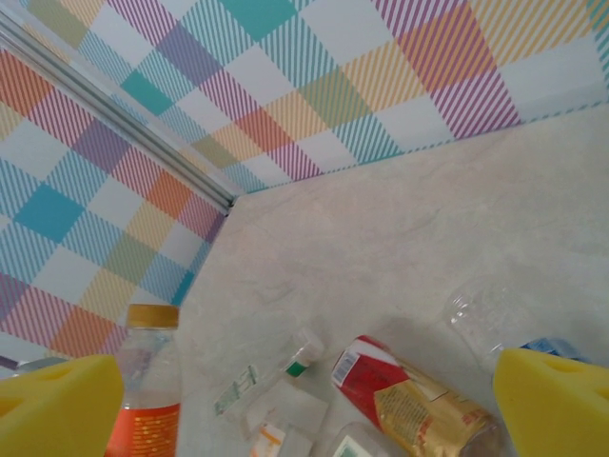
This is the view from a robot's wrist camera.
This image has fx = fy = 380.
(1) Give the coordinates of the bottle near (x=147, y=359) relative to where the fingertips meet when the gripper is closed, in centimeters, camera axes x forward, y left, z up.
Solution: (18.4, 11.6, -6.1)
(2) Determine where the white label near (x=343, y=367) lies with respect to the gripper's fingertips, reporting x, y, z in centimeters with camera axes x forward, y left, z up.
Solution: (26.3, -4.0, -9.6)
